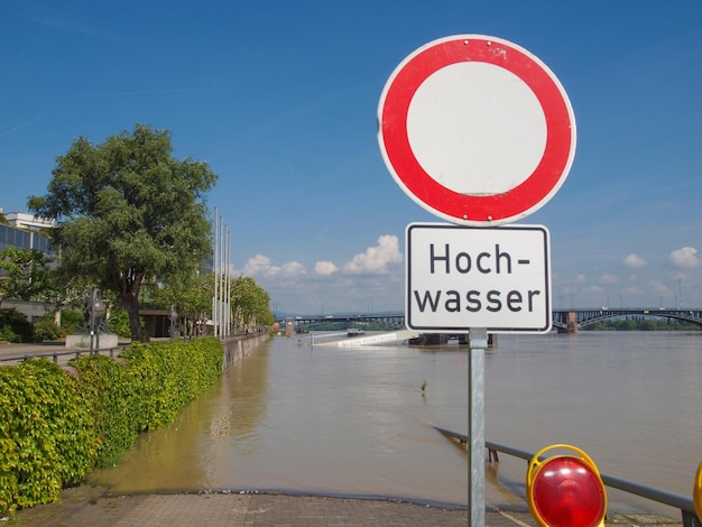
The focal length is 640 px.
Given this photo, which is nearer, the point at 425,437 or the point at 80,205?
the point at 425,437

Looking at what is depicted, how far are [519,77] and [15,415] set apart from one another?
6257 mm

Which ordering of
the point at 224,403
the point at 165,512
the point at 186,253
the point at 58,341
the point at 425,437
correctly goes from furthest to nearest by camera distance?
the point at 58,341 → the point at 186,253 → the point at 224,403 → the point at 425,437 → the point at 165,512

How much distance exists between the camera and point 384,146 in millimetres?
2568

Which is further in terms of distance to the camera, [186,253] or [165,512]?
[186,253]

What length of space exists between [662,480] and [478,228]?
12.7m

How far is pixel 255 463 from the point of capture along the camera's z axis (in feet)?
38.6

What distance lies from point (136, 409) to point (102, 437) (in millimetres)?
2626

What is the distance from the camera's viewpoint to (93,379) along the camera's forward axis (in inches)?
358

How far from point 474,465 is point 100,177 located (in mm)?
36888

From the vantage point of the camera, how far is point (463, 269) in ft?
7.80

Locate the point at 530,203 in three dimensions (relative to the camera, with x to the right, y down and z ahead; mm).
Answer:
(705, -235, 2516)

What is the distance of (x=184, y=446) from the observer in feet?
42.3

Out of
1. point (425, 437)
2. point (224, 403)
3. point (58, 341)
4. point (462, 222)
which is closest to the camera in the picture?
point (462, 222)

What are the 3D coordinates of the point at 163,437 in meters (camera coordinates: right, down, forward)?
(-3.95, 3.67, 13.52)

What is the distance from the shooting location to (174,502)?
7906 millimetres

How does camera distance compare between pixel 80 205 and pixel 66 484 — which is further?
pixel 80 205

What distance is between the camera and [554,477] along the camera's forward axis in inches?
102

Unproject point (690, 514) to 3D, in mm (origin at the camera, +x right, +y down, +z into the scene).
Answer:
(2721, 2010, 5152)

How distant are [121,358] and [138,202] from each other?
25363mm

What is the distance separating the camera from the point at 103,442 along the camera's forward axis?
9.57 metres

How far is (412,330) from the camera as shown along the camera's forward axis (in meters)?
2.41

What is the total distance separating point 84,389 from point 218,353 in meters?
21.1
